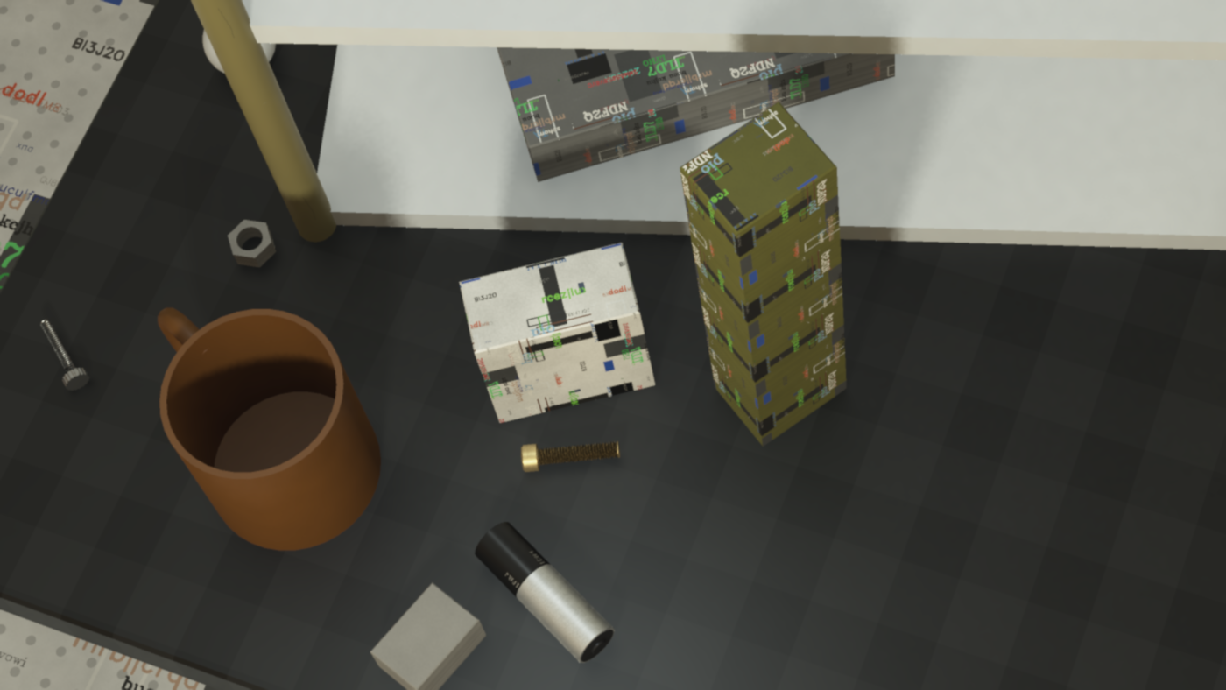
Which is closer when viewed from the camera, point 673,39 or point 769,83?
point 673,39

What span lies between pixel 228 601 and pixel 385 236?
0.636ft

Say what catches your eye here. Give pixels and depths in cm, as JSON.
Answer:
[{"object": "box", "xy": [769, 271], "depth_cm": 96.3}, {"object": "mug", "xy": [264, 419], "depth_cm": 113.1}]

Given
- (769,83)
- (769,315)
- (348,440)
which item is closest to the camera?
(769,315)

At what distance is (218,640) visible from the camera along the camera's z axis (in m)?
1.091

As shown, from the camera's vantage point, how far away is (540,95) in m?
1.141

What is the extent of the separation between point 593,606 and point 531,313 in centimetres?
13.3

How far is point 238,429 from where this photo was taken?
113.0 cm

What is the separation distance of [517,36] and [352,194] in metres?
0.189

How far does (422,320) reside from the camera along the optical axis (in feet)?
3.771

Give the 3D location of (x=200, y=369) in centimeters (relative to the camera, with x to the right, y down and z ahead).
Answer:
(-18.3, 1.1, 107.8)

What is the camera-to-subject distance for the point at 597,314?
3.462 ft

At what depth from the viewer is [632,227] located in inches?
45.36

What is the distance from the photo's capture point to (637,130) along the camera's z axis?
114.3 centimetres

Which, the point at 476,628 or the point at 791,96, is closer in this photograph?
the point at 476,628

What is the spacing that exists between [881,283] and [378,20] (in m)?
0.274

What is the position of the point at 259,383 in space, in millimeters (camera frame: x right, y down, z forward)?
(-162, 18, 1120)

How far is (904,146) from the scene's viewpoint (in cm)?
114.8
